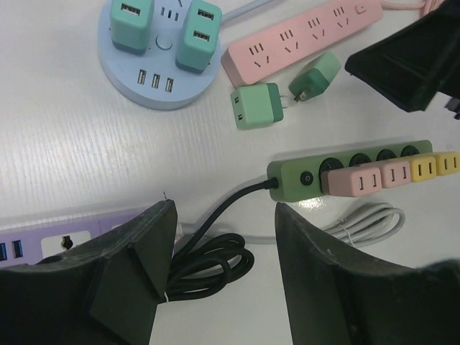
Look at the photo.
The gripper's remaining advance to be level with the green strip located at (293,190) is 9.4 centimeters.
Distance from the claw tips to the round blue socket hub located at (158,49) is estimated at 16.9 centimeters.
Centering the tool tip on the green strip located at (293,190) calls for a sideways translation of 6.7 centimeters right.
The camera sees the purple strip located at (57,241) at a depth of 21.3 centimeters.
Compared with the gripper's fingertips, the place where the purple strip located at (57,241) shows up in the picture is lower.
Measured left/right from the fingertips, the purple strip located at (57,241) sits 13.0 centimeters left.
